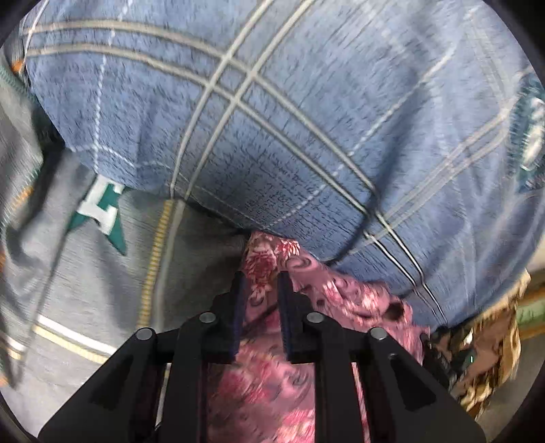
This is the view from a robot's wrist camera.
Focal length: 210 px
depth of pixel (281, 111)
about 3.5 inches

Which would the camera see as farther away: pixel (369, 268) or pixel (188, 65)?
pixel (369, 268)

closer one? pixel (298, 196) / pixel (246, 250)
pixel (298, 196)

